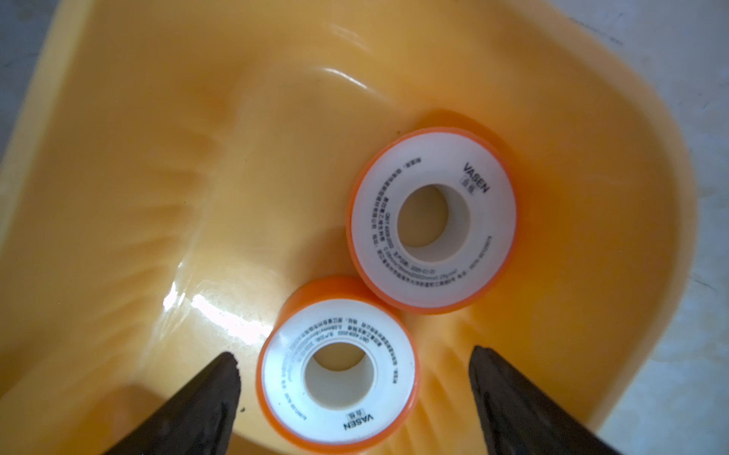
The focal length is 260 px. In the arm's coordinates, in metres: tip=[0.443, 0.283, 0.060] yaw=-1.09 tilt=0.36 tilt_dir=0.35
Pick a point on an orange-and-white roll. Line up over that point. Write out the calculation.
Orange-and-white roll: at (335, 411)
Spot straight below the gripper: (356, 337)
Offset right in the picture ~ -0.010 m
Offset up in the picture ~ -0.033 m
Picture right, in the arm's axes = (cos(yaw), sin(yaw)) = (cos(-1.09), sin(-1.09)) = (0.462, -0.887)
Picture up, in the arm's axes = (-sin(yaw), cos(yaw)) = (0.887, 0.462)
Move = offset right * picture right + offset up * picture up = -0.010 * (0.462, -0.887) + (-0.033) * (0.887, 0.462) = (-0.034, -0.006) m
Target = tip + move = (0.443, 0.283) + (-0.034, -0.006) = (0.409, 0.277) m
Length of the move = sqrt((-0.034)**2 + (-0.006)**2) = 0.035 m
Already lined up (within 0.02 m)? 0.035 >= 0.02, so no
